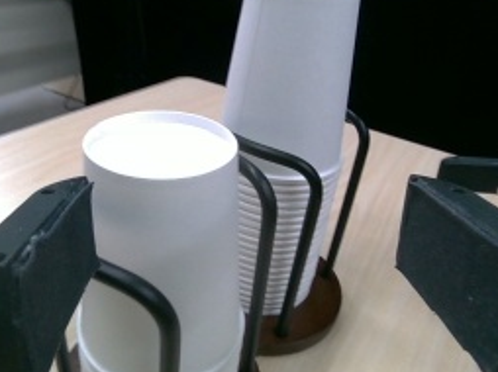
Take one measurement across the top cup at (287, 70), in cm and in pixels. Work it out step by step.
Real size ≈ 5.8 cm
Endpoints: (231, 63), (350, 78)
Size in the image = sqrt((350 - 231)^2 + (78 - 63)^2) = 120 px
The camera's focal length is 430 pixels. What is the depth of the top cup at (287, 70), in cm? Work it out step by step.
Depth = focal length * real size / size in the image = 430 * 5.8 / 120 = 20.8 cm
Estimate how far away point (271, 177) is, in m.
0.21
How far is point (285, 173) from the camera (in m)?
0.21
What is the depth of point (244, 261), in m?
0.24
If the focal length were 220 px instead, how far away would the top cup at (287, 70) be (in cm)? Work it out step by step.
Depth = focal length * real size / size in the image = 220 * 5.8 / 120 = 10.6 cm
